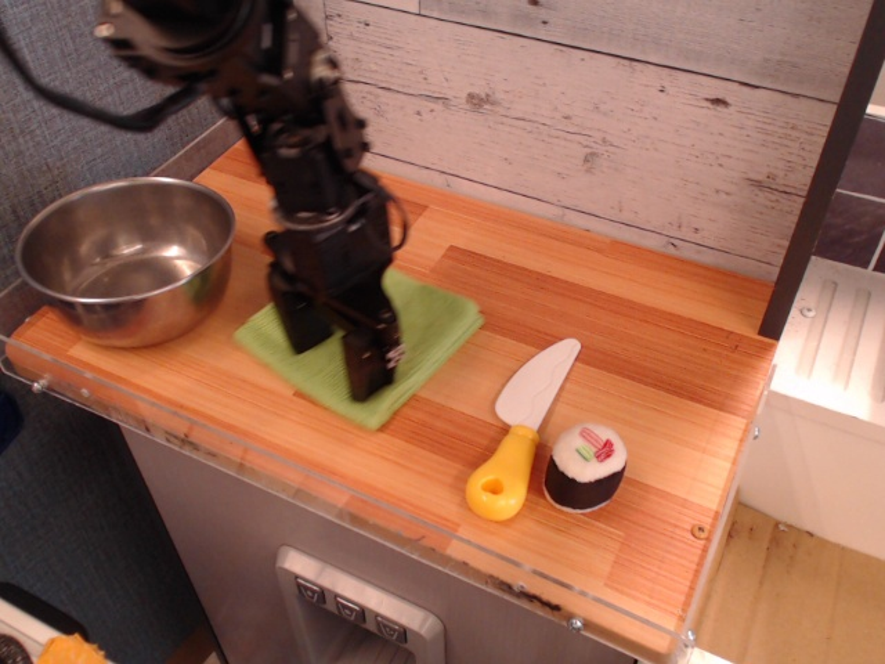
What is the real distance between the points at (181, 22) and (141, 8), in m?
0.012
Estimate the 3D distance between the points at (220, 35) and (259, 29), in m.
0.012
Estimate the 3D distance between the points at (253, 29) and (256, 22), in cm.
0.2
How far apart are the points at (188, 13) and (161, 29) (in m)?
0.023
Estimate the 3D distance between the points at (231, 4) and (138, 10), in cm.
2.7
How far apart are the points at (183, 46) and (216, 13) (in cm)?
2.2
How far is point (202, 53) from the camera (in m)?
0.261
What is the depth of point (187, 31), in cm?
26.2
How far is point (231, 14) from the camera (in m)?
0.256
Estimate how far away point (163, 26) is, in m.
0.262
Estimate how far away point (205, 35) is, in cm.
26.2
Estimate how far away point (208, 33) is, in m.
0.261
